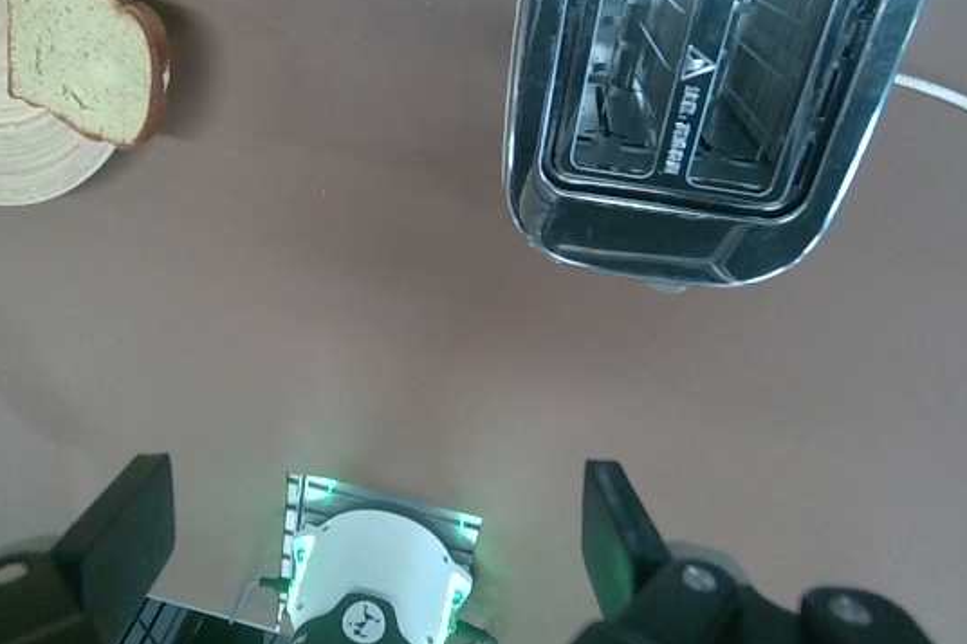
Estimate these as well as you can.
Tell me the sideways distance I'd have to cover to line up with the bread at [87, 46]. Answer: left by 21.9 cm
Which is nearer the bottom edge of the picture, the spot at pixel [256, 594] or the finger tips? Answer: the spot at pixel [256, 594]
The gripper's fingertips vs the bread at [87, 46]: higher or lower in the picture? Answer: lower
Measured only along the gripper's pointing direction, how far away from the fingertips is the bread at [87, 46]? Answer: 32.8 cm
